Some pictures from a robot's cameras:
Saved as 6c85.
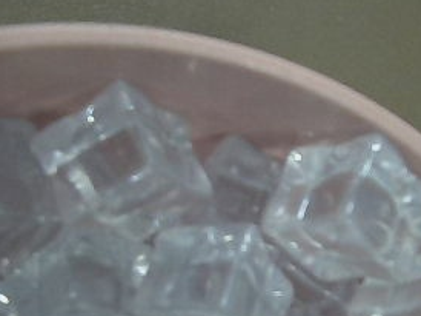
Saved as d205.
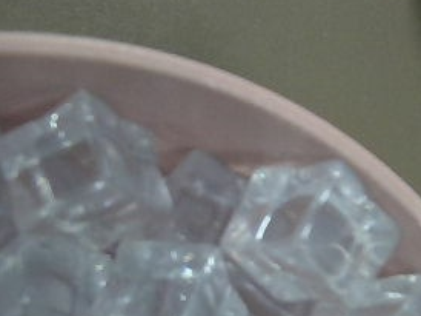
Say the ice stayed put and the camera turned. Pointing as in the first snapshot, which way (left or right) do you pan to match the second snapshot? right
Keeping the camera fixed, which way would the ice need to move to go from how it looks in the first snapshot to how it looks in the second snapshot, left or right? left
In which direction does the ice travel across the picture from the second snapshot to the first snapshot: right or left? right
